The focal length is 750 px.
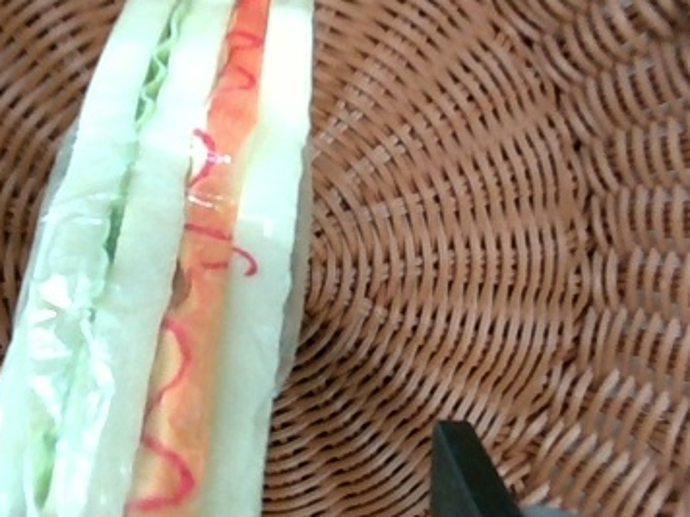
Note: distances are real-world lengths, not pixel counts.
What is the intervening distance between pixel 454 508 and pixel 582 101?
0.474ft

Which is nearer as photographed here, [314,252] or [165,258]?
[165,258]

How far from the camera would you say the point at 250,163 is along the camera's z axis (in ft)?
0.501

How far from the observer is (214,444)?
0.423 ft

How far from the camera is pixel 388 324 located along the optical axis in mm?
245

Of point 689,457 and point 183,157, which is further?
point 689,457

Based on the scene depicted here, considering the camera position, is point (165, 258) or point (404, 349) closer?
point (165, 258)

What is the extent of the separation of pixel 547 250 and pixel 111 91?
0.484ft

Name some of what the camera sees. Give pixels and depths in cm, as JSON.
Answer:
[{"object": "sandwich", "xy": [175, 301], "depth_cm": 13.5}, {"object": "basket", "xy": [541, 105], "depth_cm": 23.9}]

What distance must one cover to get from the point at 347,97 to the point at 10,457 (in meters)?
0.147

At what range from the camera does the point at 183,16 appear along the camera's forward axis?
0.171m

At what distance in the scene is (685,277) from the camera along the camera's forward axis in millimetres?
223

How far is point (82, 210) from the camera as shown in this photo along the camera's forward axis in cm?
14.1

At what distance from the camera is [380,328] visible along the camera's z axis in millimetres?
246

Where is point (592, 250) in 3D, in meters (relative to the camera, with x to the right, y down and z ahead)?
(0.079, -0.003, 0.251)

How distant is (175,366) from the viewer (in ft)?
0.427

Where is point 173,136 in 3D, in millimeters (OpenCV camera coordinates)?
(-35, -25, 151)

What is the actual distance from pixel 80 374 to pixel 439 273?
0.457 feet
